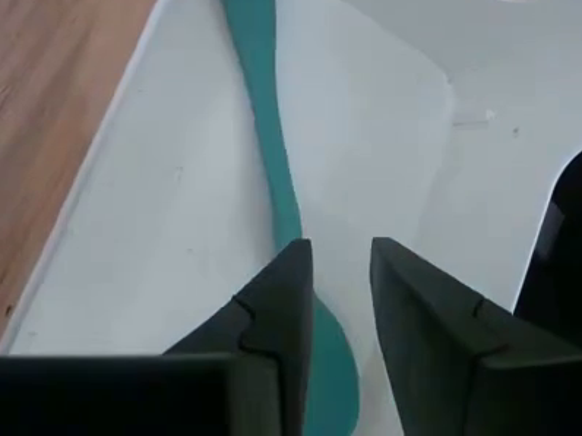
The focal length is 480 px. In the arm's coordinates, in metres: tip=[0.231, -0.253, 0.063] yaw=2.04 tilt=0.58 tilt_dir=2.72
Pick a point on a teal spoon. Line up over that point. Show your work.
Teal spoon: pixel (261, 85)
Where the gripper would land: (244, 230)
Gap right in the picture ≈ 0.004 m
Gap up in the picture ≈ 0.053 m
Picture right, in the arm's axes = (cos(yaw), sin(yaw)) = (cos(2.04), sin(2.04)) = (-0.452, 0.892)
Picture up, in the arm's axes = (-sin(yaw), cos(yaw)) = (-0.892, -0.452)
Move = gap right × picture right + gap up × picture up = 0.004 × (-0.452, 0.892) + 0.053 × (-0.892, -0.452) = (-0.049, -0.020) m
New position = tip + move = (0.231, -0.253) + (-0.049, -0.020) = (0.182, -0.273) m
Distance to move = √((-0.049)² + (-0.020)²) = 0.053 m
Already lined up (within 0.02 m)? 0.053 ≥ 0.02, so no
